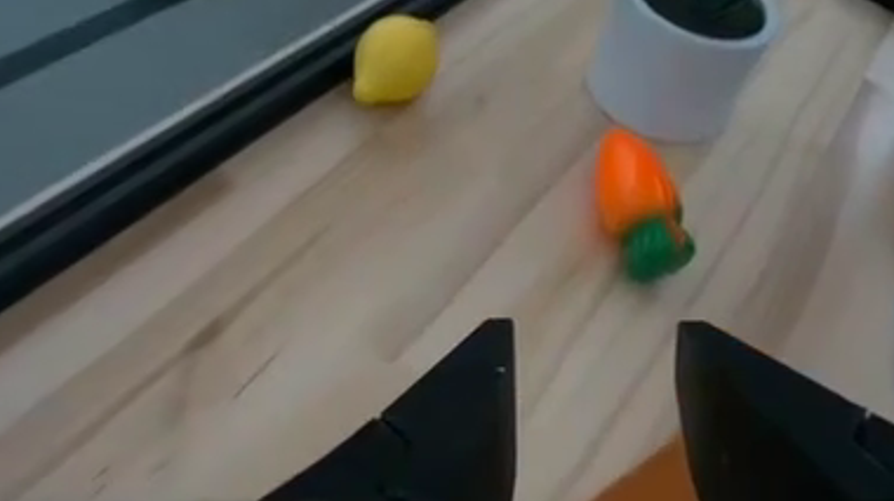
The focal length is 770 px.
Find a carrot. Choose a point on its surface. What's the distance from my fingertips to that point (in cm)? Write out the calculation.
Where the fingertips would meet: at (600, 364), depth ~ 11.0 cm
Carrot: at (636, 198), depth ~ 37.9 cm
Forward = object depth - fingertip depth = 37.9 - 11.0 = 26.9 cm
Right of the fingertips ~ 4.3 cm
Down from the fingertips ~ -3.5 cm
Distance = sqrt(forward**2 + right**2 + down**2) = sqrt(26.9**2 + 4.3**2 + (-3.5)**2) = 27.5 cm
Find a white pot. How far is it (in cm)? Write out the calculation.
Pixel: (669, 74)
Opposite edges: (606, 23), (746, 78)
Apparent size = sqrt((746 - 606)**2 + (78 - 23)**2) = 150 px
True size ~ 8.6 cm
Distance = focal length * true size / apparent size = 770 * 8.6 / 150 = 44.1 cm
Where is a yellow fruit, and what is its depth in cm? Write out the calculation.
Pixel: (396, 57)
Opposite edges: (396, 17), (396, 102)
Apparent size = 102 - 17 = 85 px
True size ~ 4.5 cm
Distance = focal length * true size / apparent size = 770 * 4.5 / 85 = 40.8 cm
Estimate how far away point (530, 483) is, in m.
0.308
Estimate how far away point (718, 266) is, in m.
0.406
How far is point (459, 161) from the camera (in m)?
0.412
